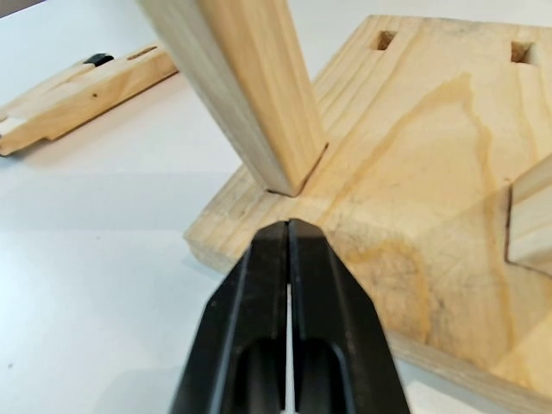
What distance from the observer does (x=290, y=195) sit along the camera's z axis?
0.387 ft

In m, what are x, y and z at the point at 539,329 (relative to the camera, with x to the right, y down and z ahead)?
(0.076, 0.032, 0.075)

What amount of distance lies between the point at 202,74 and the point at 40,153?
8.17 inches

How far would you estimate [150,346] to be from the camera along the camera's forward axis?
11.0 cm

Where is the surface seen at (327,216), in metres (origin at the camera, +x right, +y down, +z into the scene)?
(0.020, -0.002, 0.110)

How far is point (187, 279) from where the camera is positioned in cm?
12.7

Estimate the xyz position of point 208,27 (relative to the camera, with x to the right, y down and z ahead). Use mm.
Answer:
(-19, -50, 68)

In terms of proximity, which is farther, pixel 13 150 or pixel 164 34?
pixel 13 150

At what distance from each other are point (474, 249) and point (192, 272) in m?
0.118

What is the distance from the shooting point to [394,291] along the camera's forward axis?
88 mm

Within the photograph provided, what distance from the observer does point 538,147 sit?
11.3 cm

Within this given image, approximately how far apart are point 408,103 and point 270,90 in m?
0.092

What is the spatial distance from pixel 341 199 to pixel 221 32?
0.241 feet

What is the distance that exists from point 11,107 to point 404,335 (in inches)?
12.86

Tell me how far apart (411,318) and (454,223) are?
4.1 cm

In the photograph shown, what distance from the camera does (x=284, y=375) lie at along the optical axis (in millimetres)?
62

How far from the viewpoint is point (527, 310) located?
7.8cm

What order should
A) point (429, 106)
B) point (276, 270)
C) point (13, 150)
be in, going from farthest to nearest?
point (13, 150) → point (429, 106) → point (276, 270)

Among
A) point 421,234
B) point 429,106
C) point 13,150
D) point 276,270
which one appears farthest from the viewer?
point 13,150

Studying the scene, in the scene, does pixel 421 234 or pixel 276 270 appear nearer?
pixel 276 270

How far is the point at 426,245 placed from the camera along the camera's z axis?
3.75 inches

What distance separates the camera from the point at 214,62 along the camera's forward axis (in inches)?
3.01
